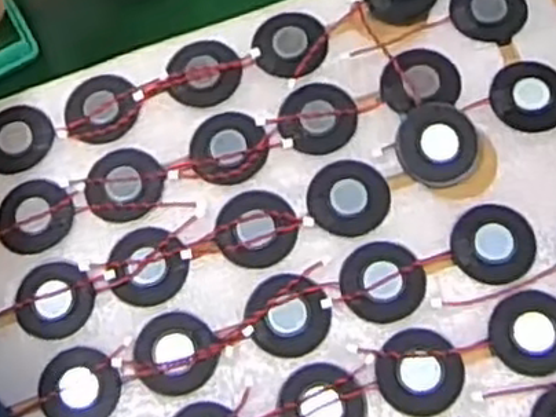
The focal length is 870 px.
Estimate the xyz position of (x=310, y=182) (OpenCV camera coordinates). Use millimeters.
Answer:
(14, -11, 376)

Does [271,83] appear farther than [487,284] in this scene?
Yes

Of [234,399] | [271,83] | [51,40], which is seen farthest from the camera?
[51,40]

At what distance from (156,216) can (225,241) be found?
32mm

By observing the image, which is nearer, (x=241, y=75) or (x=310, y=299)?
(x=310, y=299)

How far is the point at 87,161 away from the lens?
0.39 meters

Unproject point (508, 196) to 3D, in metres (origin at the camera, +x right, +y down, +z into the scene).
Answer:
(0.097, -0.005, 0.370)

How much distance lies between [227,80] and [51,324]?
5.22 inches

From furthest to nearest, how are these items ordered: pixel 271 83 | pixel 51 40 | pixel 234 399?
pixel 51 40, pixel 271 83, pixel 234 399

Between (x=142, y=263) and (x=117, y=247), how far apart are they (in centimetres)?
1.4

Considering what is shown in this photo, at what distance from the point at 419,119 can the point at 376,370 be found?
0.11 meters

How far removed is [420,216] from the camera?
36.9 centimetres

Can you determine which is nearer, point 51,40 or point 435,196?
point 435,196

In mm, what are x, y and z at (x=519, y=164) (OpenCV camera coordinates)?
(103, -19, 375)

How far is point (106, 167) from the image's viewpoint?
0.39 metres

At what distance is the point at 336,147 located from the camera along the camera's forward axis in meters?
0.38

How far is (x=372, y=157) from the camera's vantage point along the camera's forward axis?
1.241 feet

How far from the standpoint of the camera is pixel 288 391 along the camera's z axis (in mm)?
348

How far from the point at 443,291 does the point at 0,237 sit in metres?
0.19

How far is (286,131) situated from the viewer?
0.39m

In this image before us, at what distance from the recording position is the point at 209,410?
0.35 metres

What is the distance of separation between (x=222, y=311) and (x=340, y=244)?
0.06 metres

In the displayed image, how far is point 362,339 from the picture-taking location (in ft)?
1.16
